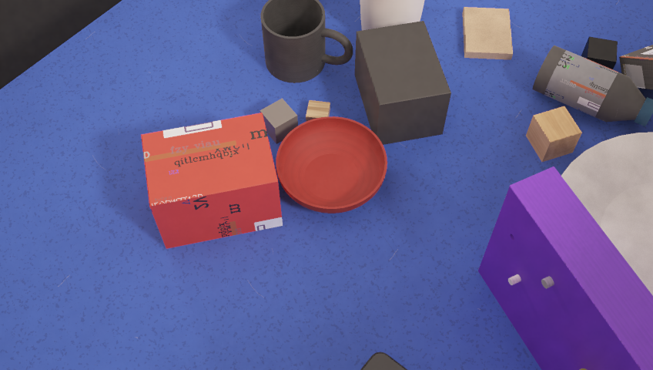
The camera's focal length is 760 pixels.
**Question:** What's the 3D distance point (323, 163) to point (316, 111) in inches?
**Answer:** 2.5

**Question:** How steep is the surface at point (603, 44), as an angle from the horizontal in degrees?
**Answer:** 0

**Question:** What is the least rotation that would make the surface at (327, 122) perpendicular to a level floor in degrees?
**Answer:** 11

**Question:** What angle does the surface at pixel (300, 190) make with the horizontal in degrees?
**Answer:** 28

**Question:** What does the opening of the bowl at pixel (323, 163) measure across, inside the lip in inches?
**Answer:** 4.4

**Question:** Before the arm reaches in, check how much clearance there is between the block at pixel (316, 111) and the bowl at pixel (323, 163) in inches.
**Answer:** 0.6

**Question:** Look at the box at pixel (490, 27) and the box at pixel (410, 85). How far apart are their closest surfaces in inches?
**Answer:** 2.3

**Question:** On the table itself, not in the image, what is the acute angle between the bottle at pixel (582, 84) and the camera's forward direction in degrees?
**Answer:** 58

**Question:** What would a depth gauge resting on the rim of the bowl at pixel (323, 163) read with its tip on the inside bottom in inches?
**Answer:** 1.2

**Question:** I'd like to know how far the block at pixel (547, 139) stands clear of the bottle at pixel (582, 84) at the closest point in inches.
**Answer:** 0.8

